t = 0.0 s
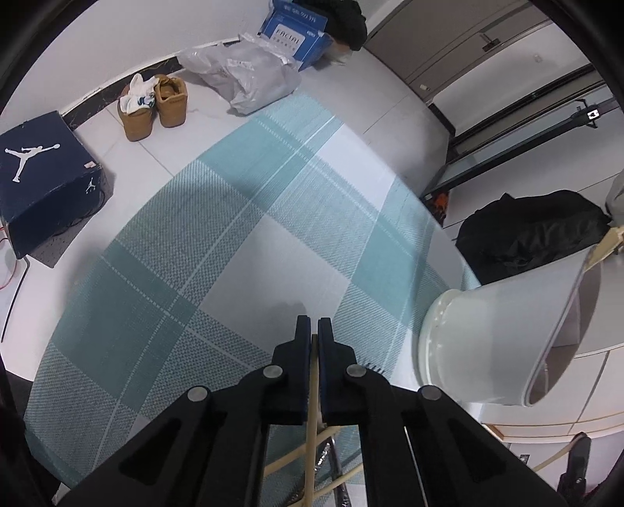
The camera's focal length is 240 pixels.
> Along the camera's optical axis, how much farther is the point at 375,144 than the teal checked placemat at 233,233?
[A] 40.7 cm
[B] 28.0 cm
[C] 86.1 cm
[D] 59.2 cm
C
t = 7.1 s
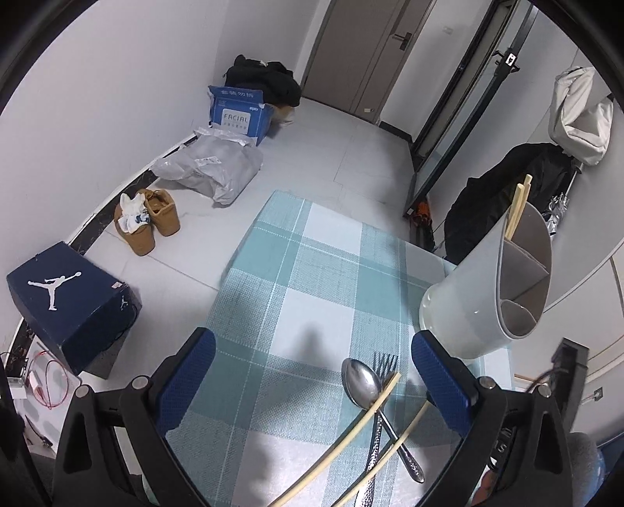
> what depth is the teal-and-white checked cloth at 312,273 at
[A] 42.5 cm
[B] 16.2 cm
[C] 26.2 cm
C
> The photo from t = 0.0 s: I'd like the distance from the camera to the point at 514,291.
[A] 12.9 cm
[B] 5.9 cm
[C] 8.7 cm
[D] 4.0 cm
A
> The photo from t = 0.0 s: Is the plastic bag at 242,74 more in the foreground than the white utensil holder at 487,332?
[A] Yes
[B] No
B
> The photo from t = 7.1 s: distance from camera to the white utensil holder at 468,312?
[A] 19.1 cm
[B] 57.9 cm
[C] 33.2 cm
A
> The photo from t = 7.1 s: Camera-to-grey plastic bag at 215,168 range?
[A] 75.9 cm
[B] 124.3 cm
A
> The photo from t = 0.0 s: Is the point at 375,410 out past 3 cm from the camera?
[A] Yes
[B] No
A
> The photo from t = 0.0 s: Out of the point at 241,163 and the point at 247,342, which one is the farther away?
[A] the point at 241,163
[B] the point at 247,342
A
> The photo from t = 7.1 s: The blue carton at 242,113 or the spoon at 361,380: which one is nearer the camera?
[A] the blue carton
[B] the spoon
B
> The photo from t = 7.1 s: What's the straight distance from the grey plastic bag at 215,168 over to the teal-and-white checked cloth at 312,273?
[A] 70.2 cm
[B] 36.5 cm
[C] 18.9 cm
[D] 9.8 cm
A
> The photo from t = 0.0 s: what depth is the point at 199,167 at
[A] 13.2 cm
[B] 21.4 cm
A
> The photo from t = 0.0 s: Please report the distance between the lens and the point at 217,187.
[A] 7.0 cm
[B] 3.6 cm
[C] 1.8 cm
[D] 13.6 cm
D
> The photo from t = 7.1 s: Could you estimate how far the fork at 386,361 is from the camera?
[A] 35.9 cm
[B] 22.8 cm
B
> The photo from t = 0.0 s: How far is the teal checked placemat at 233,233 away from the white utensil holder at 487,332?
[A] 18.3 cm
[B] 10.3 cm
A
